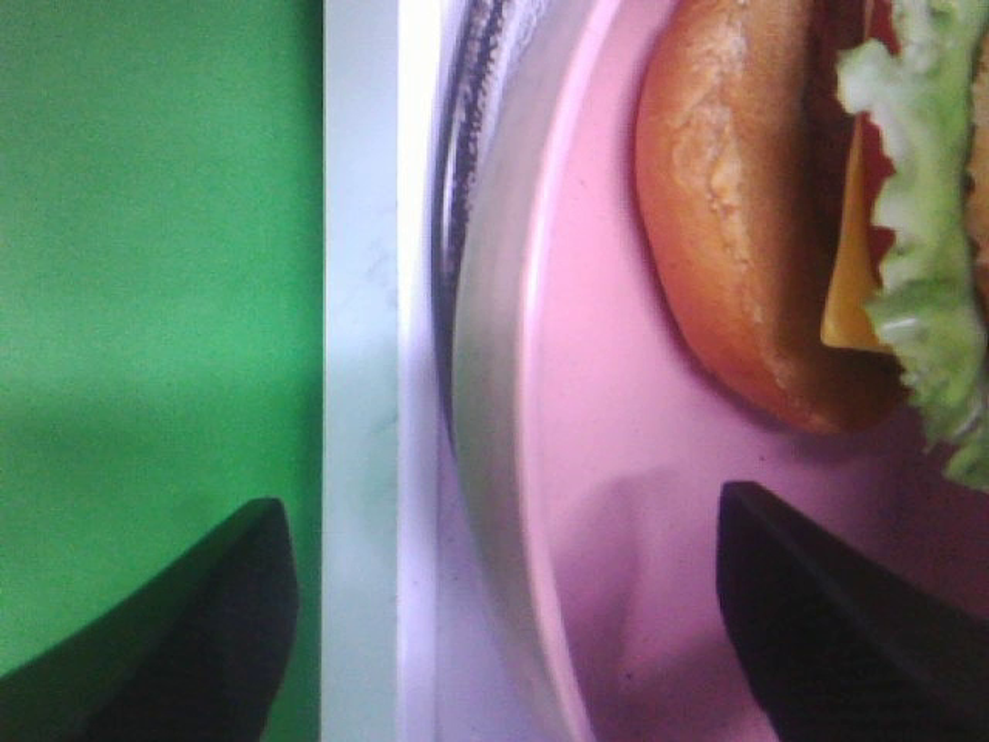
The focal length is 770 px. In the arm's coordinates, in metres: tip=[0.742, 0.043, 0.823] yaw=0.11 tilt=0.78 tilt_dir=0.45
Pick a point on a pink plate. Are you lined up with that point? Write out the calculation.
Pink plate: at (598, 447)
Spot straight below the gripper: (438, 521)
Gap right in the image ~ 0.036 m
Gap up in the image ~ 0.008 m
Image right, in the arm's axes = (cos(yaw), sin(yaw)) = (cos(0.11), sin(0.11)) = (0.994, 0.110)
Image up, in the arm's axes = (-sin(yaw), cos(yaw)) = (-0.110, 0.994)
Move = gap right * image right + gap up * image up = 0.036 * (0.994, 0.110) + 0.008 * (-0.110, 0.994) = (0.035, 0.012) m
Goal = tip + move = (0.742, 0.043) + (0.035, 0.012) = (0.777, 0.055) m
Length of the move = sqrt(0.035**2 + 0.012**2) = 0.037 m
Lined up (within 0.02 m)? 0.037 >= 0.02, so no
